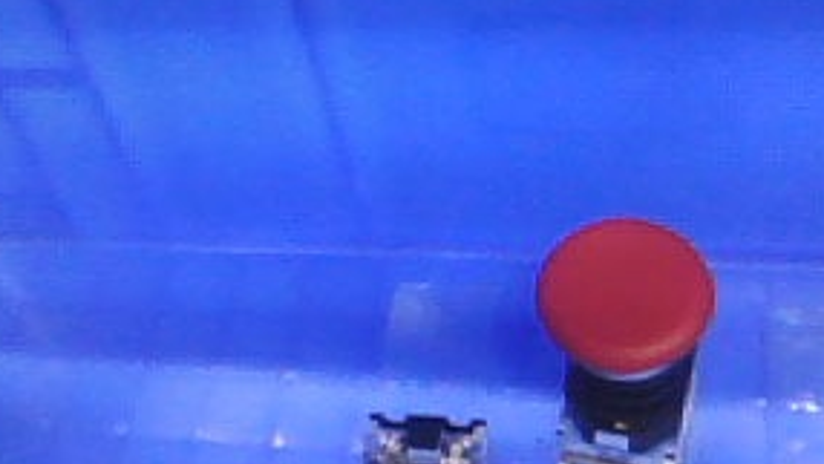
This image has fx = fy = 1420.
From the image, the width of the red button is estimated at 37 mm.
